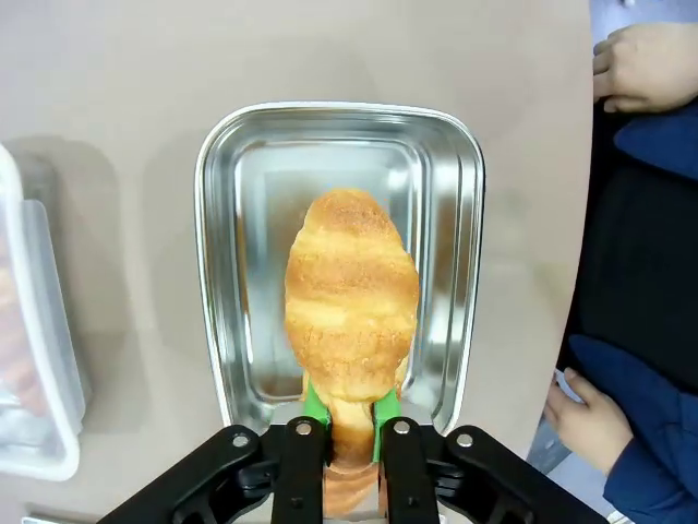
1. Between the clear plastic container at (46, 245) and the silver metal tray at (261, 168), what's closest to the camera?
the clear plastic container
